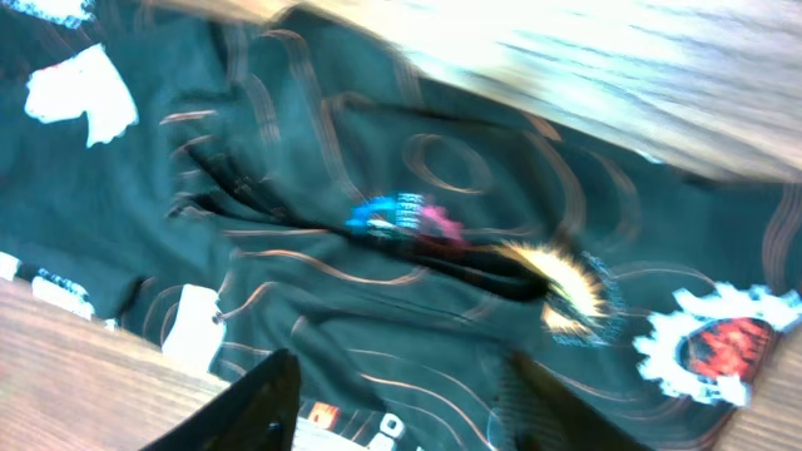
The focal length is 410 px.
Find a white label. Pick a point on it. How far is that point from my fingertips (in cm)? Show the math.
Where the fingertips would meet: pixel (396, 373), depth: about 9.5 cm
White label: pixel (79, 87), depth: about 16.7 cm
Forward = object depth - fingertip depth = 16.7 - 9.5 = 7.2 cm
Right of the fingertips: about -13.2 cm
Down from the fingertips: about -9.2 cm
Distance = sqrt(forward^2 + right^2 + down^2) = sqrt(7.2^2 + (-13.2)^2 + (-9.2)^2) = 17.6 cm
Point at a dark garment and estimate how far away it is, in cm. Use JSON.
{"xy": [218, 198], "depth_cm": 16.0}
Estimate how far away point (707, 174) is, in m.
0.14
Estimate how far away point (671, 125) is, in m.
0.14
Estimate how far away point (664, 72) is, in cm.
13.1
